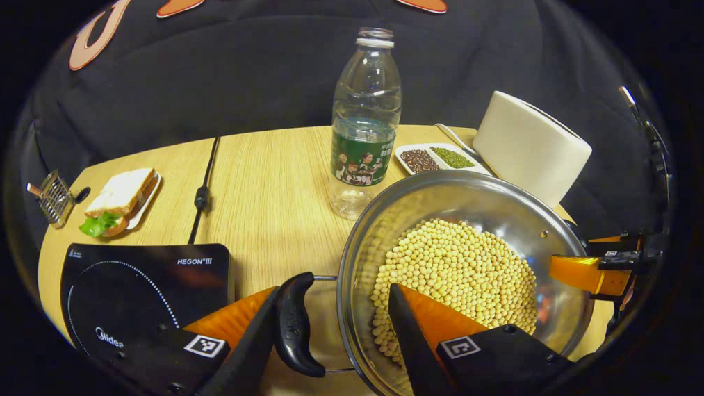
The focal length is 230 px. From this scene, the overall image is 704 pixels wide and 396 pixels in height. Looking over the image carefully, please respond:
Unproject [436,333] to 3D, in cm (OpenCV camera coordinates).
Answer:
(3.9, 6.8, 7.7)

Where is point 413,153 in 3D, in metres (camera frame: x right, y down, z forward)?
(0.099, -0.081, 0.341)

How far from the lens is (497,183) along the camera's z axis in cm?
19.2

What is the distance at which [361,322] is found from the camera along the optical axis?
142 mm

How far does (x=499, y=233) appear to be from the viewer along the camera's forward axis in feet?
0.68

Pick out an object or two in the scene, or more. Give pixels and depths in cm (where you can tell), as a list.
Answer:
- induction cooktop (147, 290)
- table (280, 172): 28.5 cm

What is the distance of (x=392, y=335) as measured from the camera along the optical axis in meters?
0.14

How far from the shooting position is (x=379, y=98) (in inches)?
5.51

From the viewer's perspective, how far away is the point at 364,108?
145 mm

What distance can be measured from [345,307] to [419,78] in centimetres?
48.7

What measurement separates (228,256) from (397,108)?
0.18 metres

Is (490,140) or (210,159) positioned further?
(490,140)

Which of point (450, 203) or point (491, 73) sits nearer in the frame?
point (450, 203)

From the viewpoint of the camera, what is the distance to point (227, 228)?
20.7 cm

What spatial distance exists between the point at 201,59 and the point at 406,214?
1.522 feet

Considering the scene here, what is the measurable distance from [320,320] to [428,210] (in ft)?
0.49

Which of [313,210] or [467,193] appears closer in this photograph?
[467,193]

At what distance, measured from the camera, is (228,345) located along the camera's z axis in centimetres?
6.1
